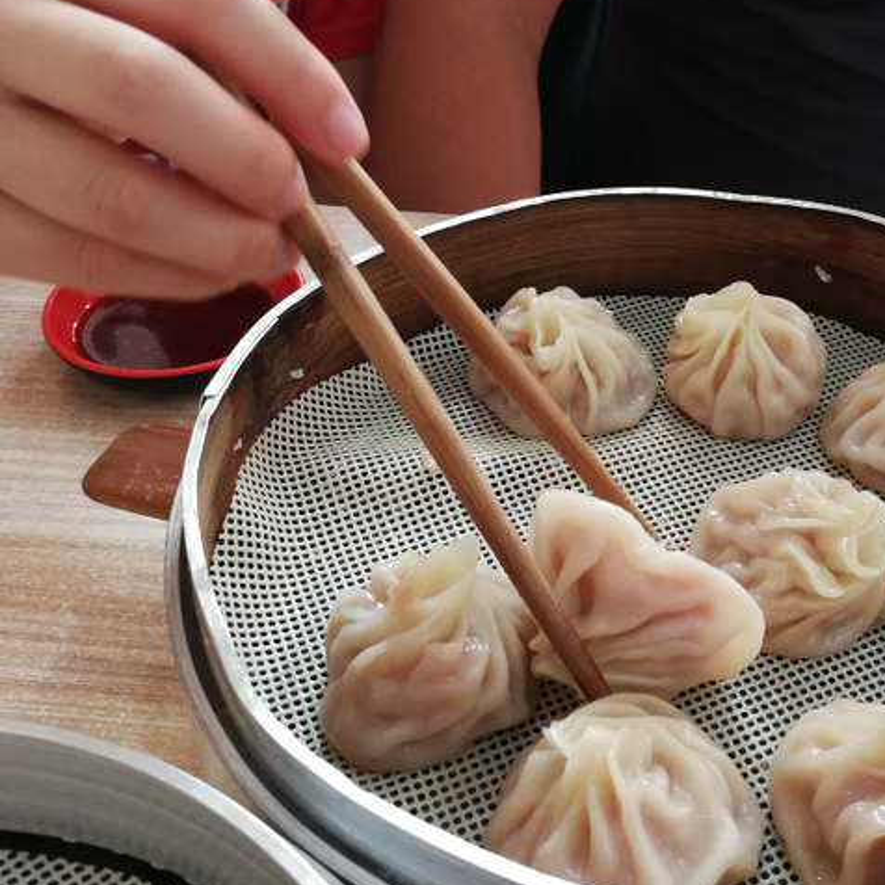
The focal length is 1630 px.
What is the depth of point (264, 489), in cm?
42.7
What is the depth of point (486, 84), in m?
0.613
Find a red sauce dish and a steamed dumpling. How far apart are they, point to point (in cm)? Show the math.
Red sauce dish: pixel (157, 330), depth ≈ 51.9 cm
Steamed dumpling: pixel (633, 807), depth ≈ 35.6 cm
Gap in the image plane ≈ 18.7 cm
Depth gap = 51.9 - 35.6 = 16.3 cm
Total distance = sqrt(gap in the image plane^2 + depth gap^2) = sqrt(18.7^2 + 16.3^2) = 24.8 cm
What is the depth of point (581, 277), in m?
0.507
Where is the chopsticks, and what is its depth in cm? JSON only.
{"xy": [439, 437], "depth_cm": 35.4}
